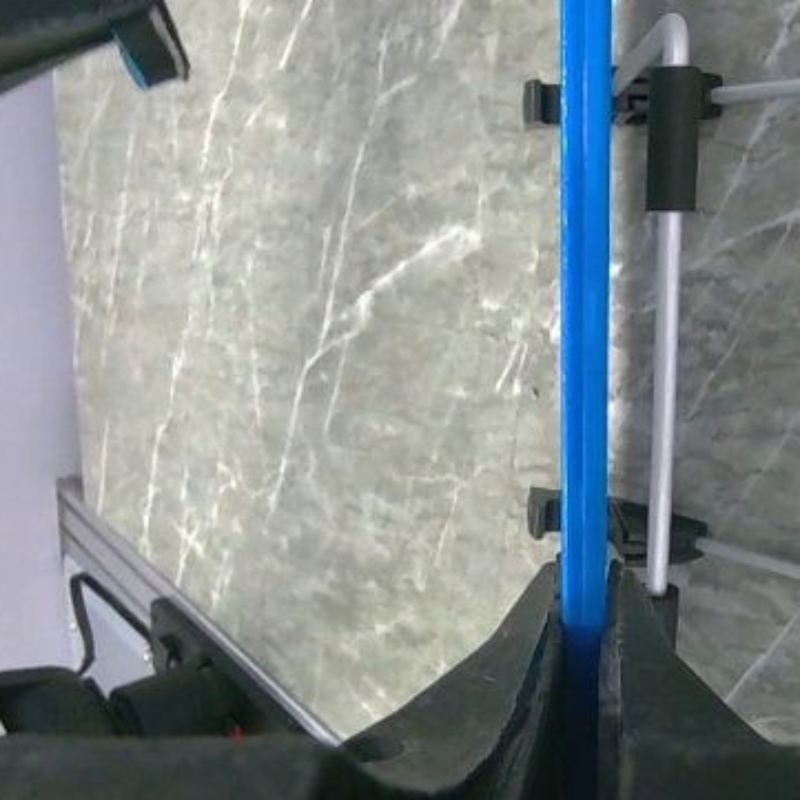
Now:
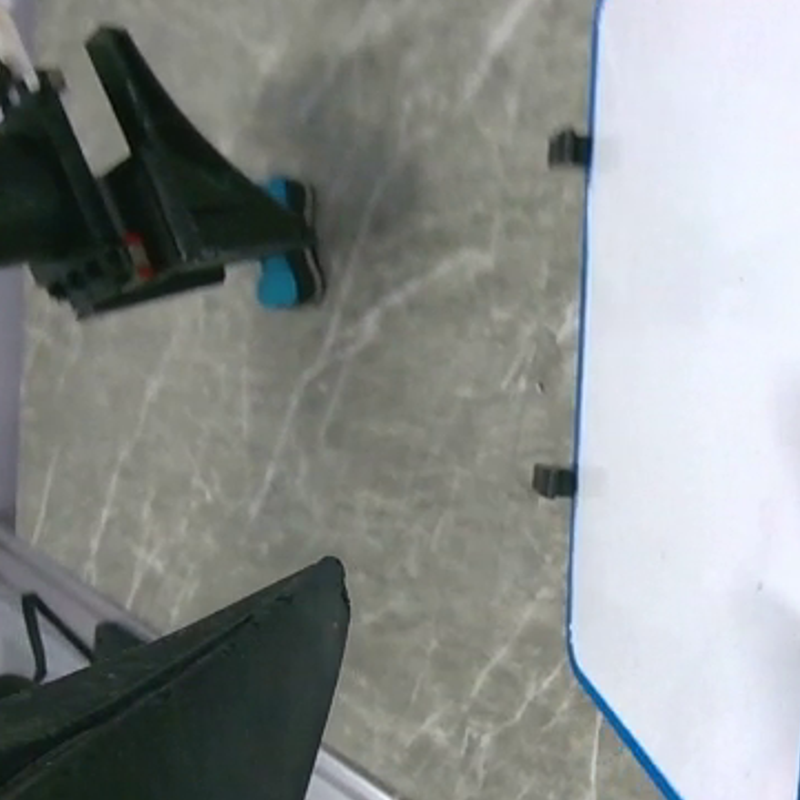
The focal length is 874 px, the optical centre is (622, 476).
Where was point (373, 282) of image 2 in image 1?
[362, 260]
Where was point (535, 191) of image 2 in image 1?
[520, 153]
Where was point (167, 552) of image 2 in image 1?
[204, 536]
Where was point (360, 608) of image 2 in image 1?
[372, 616]
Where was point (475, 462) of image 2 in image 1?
[473, 472]
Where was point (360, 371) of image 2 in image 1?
[356, 360]
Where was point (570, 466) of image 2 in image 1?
[559, 494]
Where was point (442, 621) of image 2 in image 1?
[449, 642]
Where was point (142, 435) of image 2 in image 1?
[173, 414]
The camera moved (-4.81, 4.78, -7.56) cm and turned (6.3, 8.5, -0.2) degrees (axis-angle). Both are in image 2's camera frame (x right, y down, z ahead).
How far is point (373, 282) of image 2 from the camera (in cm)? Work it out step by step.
Same point in image 1: (362, 260)
Lens distortion: small
Corrected for the turn = (362, 260) rotated by (-6.3, -8.5, 0.2) degrees = (221, 349)
Disparity in x = 221 - 373 = -152 px
Pixels from centre = 221 - 622 = -401 px
Depth = (focal length * move right - pixels from centre * move ahead) / disparity = (874 * (-4.81) - (-401) * (-7.56)) / (-152) = (-4203.94 - 3031.56) / (-152) = -7235.5 / (-152) = 47.6 cm
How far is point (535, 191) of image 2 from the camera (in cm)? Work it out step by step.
Same point in image 1: (520, 153)
Lens distortion: small
Corrected for the turn = (520, 153) rotated by (-6.3, -8.5, 0.2) degrees = (392, 251)
Disparity in x = 392 - 535 = -143 px
Pixels from centre = 392 - 622 = -230 px
Depth = (focal length * move right - pixels from centre * move ahead) / disparity = (874 * (-4.81) - (-230) * (-7.56)) / (-143) = (-4203.94 - 1738.8) / (-143) = -5942.74 / (-143) = 41.6 cm
